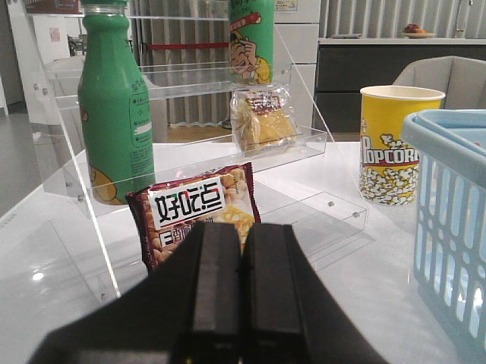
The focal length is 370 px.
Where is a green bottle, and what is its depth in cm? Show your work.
Position in the image: (116, 114)
Endpoints: (78, 104), (149, 99)
Apparent span = √((149 − 78)² + (104 − 99)²) = 71 px
Real span ≈ 6.5 cm
Depth = focal length × real span / apparent span = 370 × 6.5 / 71 = 33.9 cm
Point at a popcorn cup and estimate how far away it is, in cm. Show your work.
Position in the image: (394, 145)
Endpoints: (401, 204), (403, 87)
Apparent span = √((403 − 401)² + (204 − 87)²) = 117 px
Real span ≈ 19.1 cm
Depth = focal length × real span / apparent span = 370 × 19.1 / 117 = 60.4 cm
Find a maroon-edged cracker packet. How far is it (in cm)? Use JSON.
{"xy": [201, 211], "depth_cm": 37.4}
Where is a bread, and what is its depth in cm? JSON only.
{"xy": [263, 122], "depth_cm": 49.7}
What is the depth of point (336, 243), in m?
0.497
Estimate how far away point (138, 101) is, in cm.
35.7
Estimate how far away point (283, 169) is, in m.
0.767
